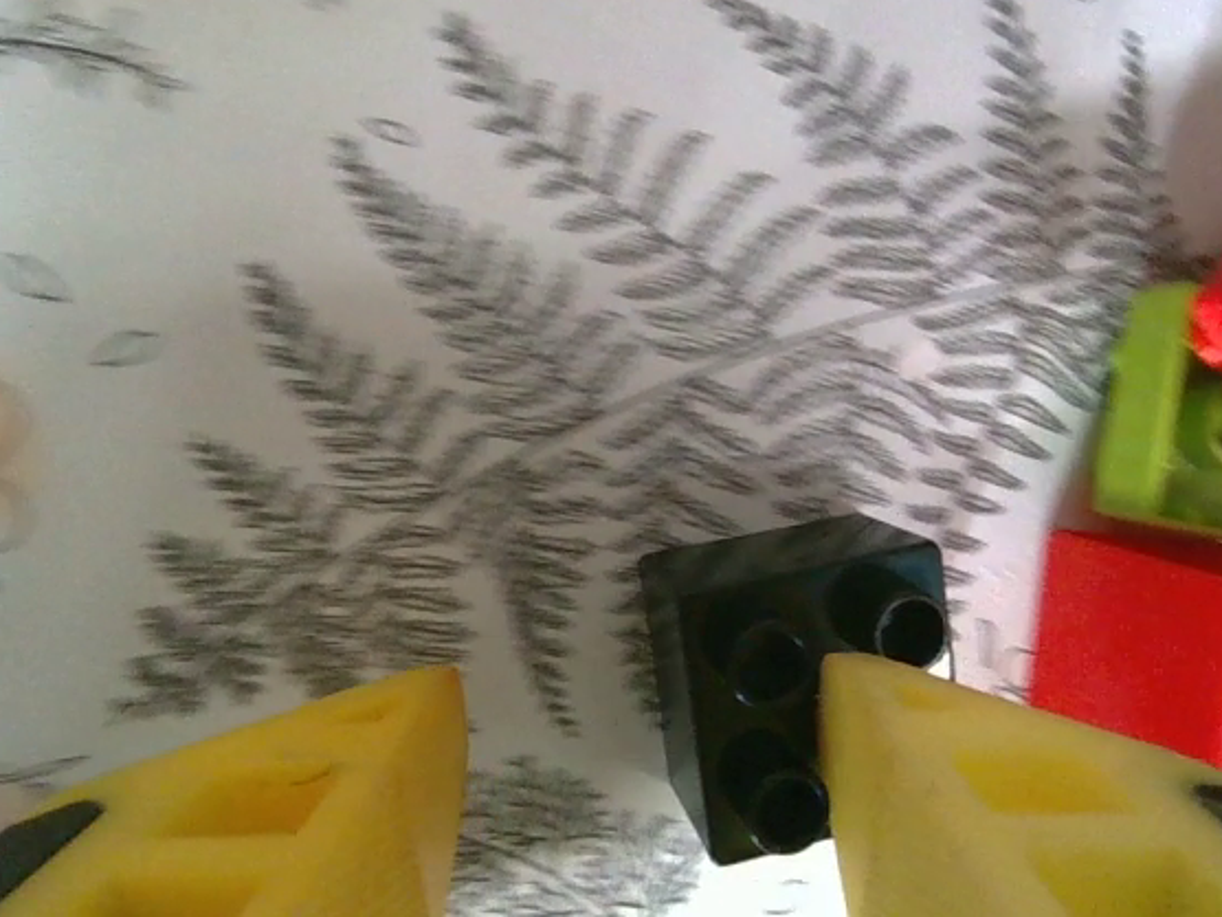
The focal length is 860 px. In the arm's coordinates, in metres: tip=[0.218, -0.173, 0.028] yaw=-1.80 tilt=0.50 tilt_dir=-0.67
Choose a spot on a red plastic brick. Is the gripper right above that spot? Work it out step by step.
Red plastic brick: pixel (1168, 643)
Where the gripper would land: (612, 660)
Offset right in the image ~ 0.061 m
Offset up in the image ~ 0.003 m
Image right, in the arm's axes = (cos(yaw), sin(yaw)) = (cos(-1.80), sin(-1.80)) = (-0.227, -0.974)
Image up, in the arm's axes = (-sin(yaw), cos(yaw)) = (0.974, -0.227)
Move = offset right * image right + offset up * image up = 0.061 * (-0.227, -0.974) + 0.003 * (0.974, -0.227) = (-0.011, -0.060) m
New position = tip + move = (0.218, -0.173) + (-0.011, -0.060) = (0.207, -0.233) m
Distance to move = sqrt((-0.011)**2 + (-0.060)**2) = 0.061 m
Lined up (within 0.02 m)? 0.061 >= 0.02, so no
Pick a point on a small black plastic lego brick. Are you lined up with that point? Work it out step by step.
Small black plastic lego brick: pixel (783, 632)
Where the gripper would land: (612, 660)
Offset right in the image ~ 0.016 m
Offset up in the image ~ 0.007 m
Image right, in the arm's axes = (cos(yaw), sin(yaw)) = (cos(-1.80), sin(-1.80)) = (-0.227, -0.974)
Image up, in the arm's axes = (-sin(yaw), cos(yaw)) = (0.974, -0.227)
Move = offset right * image right + offset up * image up = 0.016 * (-0.227, -0.974) + 0.007 * (0.974, -0.227) = (0.003, -0.017) m
New position = tip + move = (0.218, -0.173) + (0.003, -0.017) = (0.221, -0.190) m
Distance to move = sqrt(0.003**2 + (-0.017)**2) = 0.017 m
Lined up (within 0.02 m)? 0.017 < 0.02, so yes
